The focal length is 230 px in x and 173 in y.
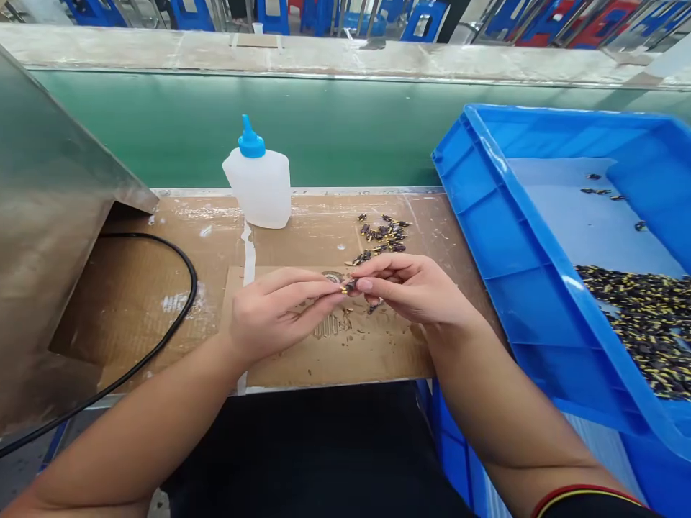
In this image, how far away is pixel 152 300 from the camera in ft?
0.93

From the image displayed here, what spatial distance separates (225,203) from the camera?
38.5cm

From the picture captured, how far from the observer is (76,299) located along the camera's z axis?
0.872 feet

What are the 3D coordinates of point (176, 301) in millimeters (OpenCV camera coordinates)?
(-241, 81, 287)

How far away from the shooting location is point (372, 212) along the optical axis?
43.1 centimetres

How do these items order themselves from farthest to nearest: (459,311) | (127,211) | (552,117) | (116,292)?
1. (552,117)
2. (127,211)
3. (116,292)
4. (459,311)

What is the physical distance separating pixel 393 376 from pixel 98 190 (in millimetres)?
484

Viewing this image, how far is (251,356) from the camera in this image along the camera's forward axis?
0.647ft

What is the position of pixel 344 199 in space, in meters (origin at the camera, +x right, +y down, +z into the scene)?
(-0.004, -0.152, 0.441)

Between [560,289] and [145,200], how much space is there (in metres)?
0.60

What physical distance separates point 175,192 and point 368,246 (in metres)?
0.38

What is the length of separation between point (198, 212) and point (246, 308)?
30.5 centimetres

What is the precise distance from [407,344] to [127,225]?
50.2 cm

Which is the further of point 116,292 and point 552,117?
point 552,117

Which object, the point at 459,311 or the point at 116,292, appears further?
the point at 116,292

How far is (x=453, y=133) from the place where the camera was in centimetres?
45.7

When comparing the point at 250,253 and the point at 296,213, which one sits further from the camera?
the point at 296,213

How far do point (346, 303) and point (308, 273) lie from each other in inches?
5.21

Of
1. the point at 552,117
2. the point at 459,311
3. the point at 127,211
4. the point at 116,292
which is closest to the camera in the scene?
the point at 459,311

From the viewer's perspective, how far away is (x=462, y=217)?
0.44m

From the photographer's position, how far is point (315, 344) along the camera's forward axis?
0.30 m

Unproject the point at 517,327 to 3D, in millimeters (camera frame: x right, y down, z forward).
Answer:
(235, 127, 354)

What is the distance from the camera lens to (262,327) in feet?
0.58
